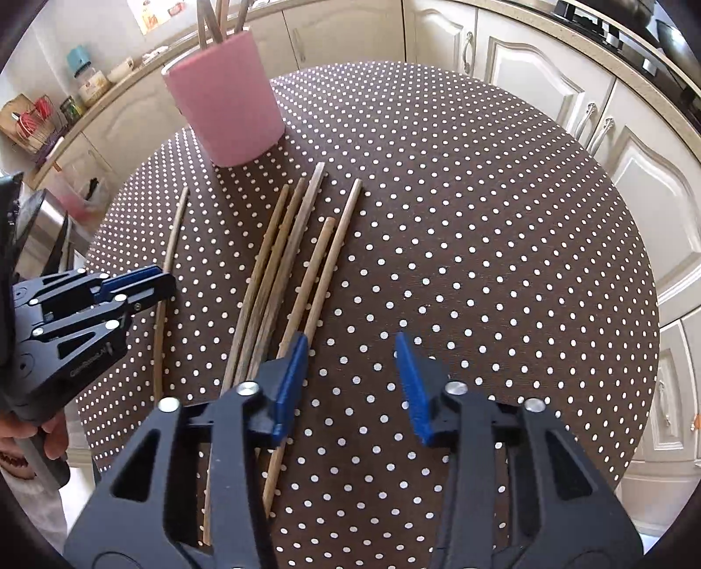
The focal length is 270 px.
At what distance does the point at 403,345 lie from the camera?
0.342 ft

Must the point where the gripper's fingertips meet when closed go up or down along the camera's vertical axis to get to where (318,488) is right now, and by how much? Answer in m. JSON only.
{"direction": "down", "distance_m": 0.068}

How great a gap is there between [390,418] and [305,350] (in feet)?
0.168

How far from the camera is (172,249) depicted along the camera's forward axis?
0.176m

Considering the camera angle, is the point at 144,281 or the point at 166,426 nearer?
the point at 166,426

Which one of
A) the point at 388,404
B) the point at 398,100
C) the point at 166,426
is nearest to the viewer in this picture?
the point at 166,426

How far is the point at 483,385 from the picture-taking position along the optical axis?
0.111 meters

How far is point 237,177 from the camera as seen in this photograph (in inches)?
7.91

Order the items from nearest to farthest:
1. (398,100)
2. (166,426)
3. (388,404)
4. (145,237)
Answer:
(166,426), (388,404), (145,237), (398,100)

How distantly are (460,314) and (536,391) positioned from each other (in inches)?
2.38

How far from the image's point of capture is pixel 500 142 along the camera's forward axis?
0.180 meters

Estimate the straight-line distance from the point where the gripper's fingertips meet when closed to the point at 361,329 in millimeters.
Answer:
9

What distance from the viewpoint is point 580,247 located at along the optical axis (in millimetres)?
132

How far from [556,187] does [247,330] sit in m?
0.233

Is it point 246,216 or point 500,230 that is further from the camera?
point 246,216

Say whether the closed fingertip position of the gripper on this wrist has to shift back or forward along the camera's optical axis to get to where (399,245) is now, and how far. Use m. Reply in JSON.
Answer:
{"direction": "forward", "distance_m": 0.021}

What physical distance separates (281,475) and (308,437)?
2.7cm

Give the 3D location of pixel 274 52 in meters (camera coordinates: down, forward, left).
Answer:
(-0.727, 0.653, 0.258)

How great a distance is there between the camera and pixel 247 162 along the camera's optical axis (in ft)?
0.682

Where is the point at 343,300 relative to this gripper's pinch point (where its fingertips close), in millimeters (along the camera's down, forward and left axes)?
(-21, 12, 6)

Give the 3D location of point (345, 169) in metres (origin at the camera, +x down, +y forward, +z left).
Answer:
(-0.072, 0.184, 0.005)

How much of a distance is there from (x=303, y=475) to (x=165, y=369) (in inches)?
4.29

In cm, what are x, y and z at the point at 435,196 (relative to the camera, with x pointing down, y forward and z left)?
(-4.8, 16.3, -5.3)

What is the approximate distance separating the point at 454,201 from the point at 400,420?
0.426ft

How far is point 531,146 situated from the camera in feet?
0.578

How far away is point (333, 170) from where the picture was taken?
185 mm

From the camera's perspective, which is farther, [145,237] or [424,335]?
[145,237]
